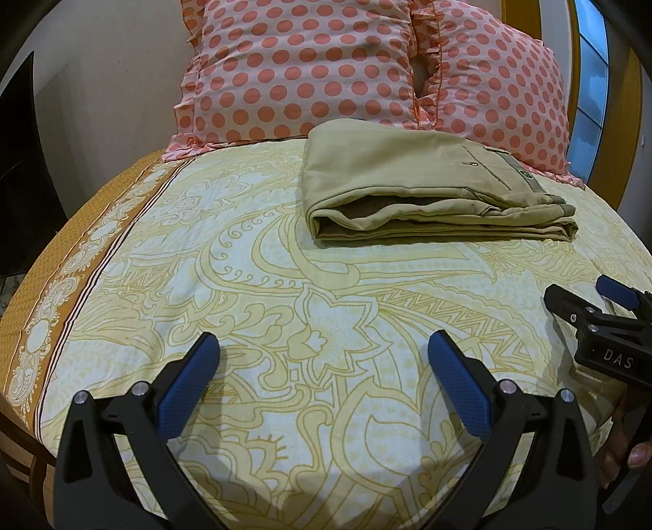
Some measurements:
Operator: 15cm: is point (x=243, y=160) farther than that from the camera? (Y/N)
Robot: Y.
Operator: Can you tell how far point (x=352, y=122) is from the camera?
Robot: Point (x=352, y=122) has a depth from the camera of 30.3cm.
Operator: Give me the range from the camera to point (x=208, y=426).
Robot: Point (x=208, y=426) has a depth from the camera of 8.3cm.
Operator: distance between point (x=401, y=151) and point (x=208, y=426)?
Robot: A string stretched from point (x=401, y=151) to point (x=208, y=426) would measure 30.6cm.
Operator: Work out how far point (x=277, y=146) is from the camera's viewpoint.
Robot: In camera coordinates, point (x=277, y=146) has a depth of 34.9cm.
Operator: Could you work out the distance between point (x=277, y=146) and point (x=352, y=122)?
Robot: From point (x=277, y=146) to point (x=352, y=122) it is 12.0cm.
Operator: Tell me the distance from the camera to point (x=401, y=151).
Robot: In this image, the depth of point (x=401, y=151) is roughly 26.3cm.
Operator: Guess how far point (x=162, y=166) is from the lens.
Robot: Measured from the camera, point (x=162, y=166) is 33.6cm away.
